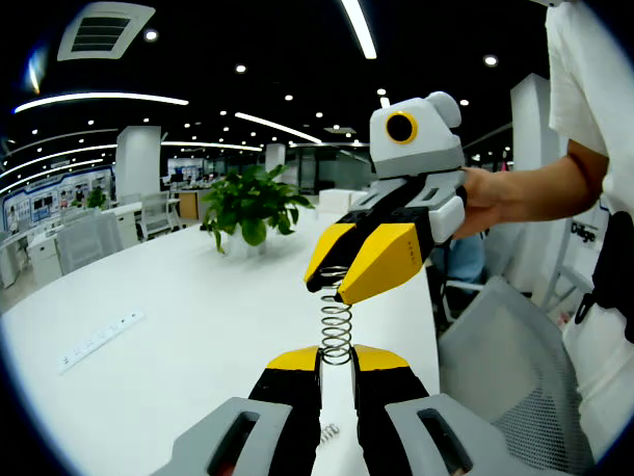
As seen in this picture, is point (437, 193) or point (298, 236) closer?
point (437, 193)

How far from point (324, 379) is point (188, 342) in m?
0.25

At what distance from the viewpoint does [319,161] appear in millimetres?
5741

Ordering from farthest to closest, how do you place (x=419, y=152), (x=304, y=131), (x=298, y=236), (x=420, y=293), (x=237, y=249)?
(x=304, y=131)
(x=298, y=236)
(x=237, y=249)
(x=420, y=293)
(x=419, y=152)

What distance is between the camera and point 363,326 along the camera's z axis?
1.286 feet

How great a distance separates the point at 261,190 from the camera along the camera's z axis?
2.054 feet

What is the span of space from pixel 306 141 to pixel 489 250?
5.66 m

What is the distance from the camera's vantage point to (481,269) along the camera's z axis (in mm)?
945

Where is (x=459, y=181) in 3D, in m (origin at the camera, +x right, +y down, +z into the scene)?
(0.101, -0.041, 0.129)

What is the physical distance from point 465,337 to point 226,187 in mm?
710

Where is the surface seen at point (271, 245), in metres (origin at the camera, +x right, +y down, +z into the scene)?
(-0.174, 0.029, 0.835)

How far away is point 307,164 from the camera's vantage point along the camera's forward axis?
5779mm

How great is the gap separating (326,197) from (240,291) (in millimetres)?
1205

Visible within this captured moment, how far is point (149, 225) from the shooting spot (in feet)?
7.39

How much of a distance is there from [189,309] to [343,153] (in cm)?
590.1

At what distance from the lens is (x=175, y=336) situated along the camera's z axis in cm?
32.3

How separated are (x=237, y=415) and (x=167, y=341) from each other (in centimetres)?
38.7

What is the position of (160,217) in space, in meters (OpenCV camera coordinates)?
(-2.103, -0.285, 2.402)

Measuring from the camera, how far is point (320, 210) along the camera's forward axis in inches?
62.57

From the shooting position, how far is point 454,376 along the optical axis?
24.2 cm

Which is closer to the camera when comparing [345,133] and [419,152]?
[419,152]

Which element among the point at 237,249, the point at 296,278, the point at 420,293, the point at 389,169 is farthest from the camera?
the point at 237,249

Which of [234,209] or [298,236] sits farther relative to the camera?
[298,236]
